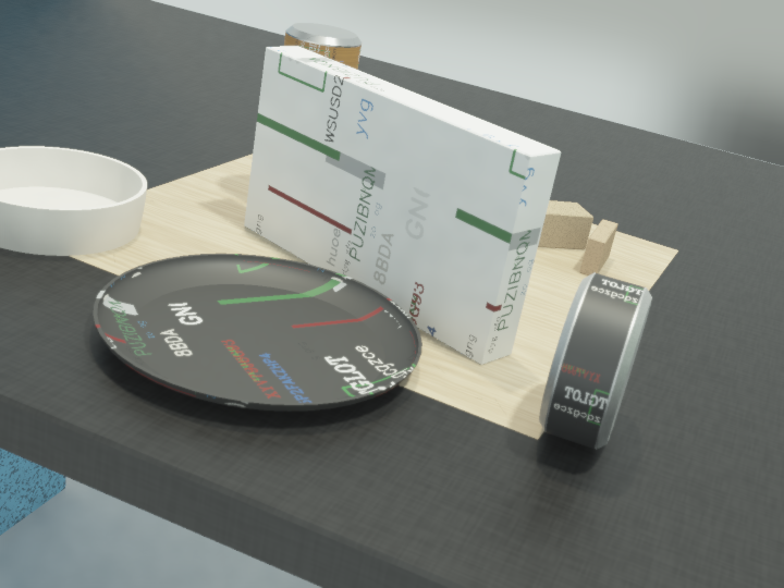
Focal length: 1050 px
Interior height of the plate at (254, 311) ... 1.2 centimetres
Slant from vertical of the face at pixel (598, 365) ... 23°
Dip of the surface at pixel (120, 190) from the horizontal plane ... 84°
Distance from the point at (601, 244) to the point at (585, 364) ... 27.2 centimetres
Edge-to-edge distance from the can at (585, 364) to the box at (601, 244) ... 18.7 centimetres
